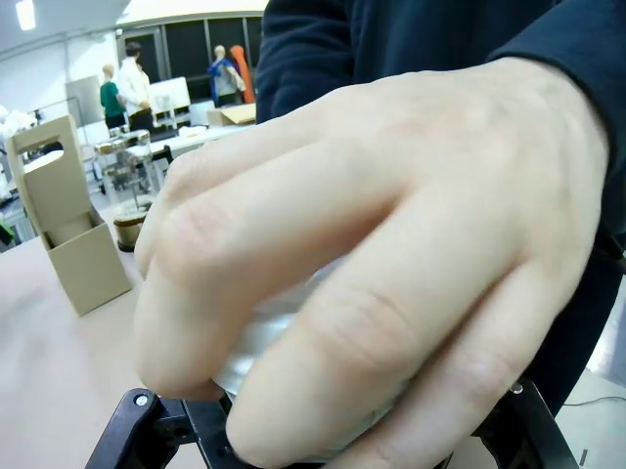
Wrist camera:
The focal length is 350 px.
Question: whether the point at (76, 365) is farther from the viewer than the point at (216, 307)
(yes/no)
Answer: yes

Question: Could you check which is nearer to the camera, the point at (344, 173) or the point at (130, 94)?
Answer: the point at (344, 173)

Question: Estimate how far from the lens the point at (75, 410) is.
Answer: about 231 millimetres

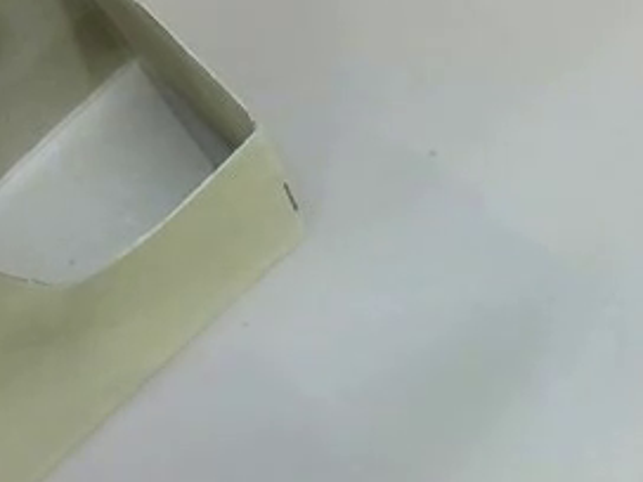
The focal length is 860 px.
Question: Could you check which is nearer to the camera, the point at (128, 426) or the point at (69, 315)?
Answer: the point at (69, 315)

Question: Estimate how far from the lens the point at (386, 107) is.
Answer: about 258 millimetres

